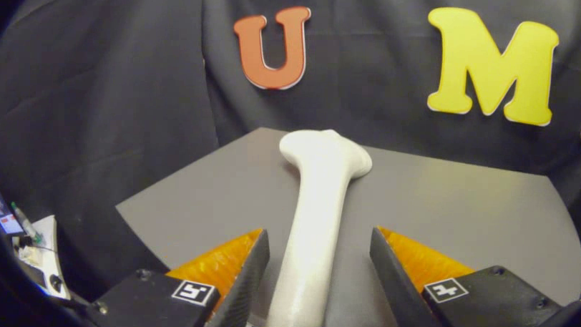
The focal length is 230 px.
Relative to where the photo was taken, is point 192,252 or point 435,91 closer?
point 192,252

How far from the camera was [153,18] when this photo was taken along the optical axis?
551 millimetres

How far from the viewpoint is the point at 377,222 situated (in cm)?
21.4

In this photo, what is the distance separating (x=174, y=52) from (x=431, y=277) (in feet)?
3.177

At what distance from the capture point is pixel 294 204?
252mm

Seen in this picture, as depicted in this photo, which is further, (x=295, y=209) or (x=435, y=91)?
(x=435, y=91)

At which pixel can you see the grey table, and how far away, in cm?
[474,216], 19.3 cm

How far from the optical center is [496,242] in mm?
149

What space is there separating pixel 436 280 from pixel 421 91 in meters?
0.569

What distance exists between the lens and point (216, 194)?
0.914 ft

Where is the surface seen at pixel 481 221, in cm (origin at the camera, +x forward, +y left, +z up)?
(18.3, -20.6, -8.3)

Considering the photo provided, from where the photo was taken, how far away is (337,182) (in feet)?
0.698

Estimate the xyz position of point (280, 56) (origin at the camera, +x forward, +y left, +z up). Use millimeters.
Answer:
(666, 43, 391)

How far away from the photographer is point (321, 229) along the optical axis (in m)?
0.166

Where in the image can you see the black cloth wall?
(94,94)

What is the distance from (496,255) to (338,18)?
685 mm

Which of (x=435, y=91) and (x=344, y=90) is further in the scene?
(x=344, y=90)

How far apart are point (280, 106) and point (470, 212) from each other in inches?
26.83

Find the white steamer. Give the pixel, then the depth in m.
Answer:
(316, 223), 0.171 m

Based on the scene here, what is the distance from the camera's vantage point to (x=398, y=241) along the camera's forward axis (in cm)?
12.8
